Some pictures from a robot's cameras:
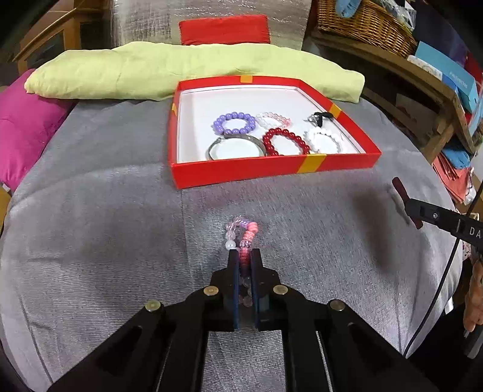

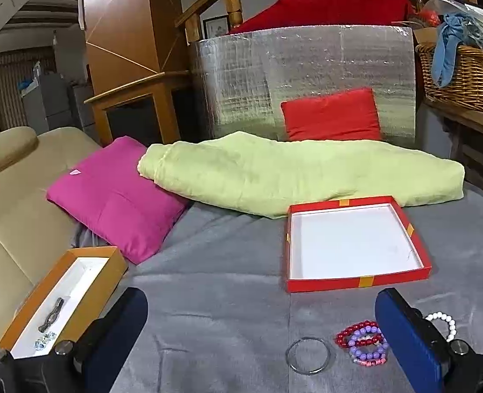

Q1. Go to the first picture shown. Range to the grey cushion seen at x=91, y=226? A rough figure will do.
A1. 5 inches

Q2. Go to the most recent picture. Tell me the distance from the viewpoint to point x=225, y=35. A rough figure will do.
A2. 41 inches

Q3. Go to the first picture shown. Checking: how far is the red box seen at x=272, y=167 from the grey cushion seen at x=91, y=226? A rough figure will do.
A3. 7 inches

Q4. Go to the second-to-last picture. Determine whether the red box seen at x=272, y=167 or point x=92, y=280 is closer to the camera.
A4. point x=92, y=280

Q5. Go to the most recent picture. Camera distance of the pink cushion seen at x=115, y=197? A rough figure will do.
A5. 26 inches

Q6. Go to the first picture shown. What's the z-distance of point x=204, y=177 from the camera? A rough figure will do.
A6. 6 inches

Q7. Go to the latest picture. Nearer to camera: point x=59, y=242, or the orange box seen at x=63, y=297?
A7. the orange box seen at x=63, y=297

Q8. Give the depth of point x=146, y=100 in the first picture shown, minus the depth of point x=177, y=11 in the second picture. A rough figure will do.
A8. -32 inches

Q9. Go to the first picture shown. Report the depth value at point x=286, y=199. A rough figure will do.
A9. 7 inches

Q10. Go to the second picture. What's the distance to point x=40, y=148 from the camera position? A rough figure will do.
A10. 32 inches

